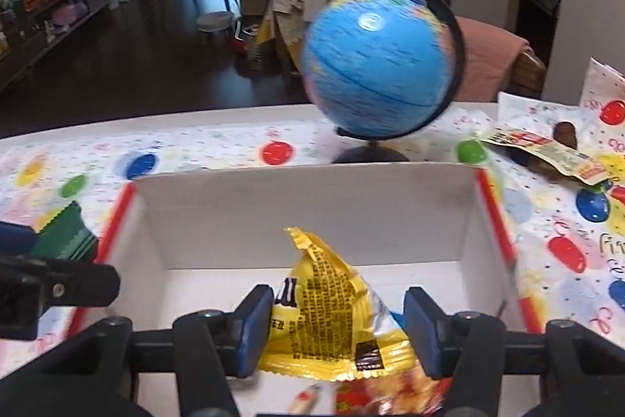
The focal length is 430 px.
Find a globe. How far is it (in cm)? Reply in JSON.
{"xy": [377, 56], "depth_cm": 33.1}
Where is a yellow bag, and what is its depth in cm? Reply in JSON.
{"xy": [332, 329], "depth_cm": 12.9}
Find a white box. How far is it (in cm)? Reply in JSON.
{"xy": [190, 242], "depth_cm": 36.3}
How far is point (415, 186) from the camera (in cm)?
33.3
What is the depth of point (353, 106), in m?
0.358
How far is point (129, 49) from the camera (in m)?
2.836
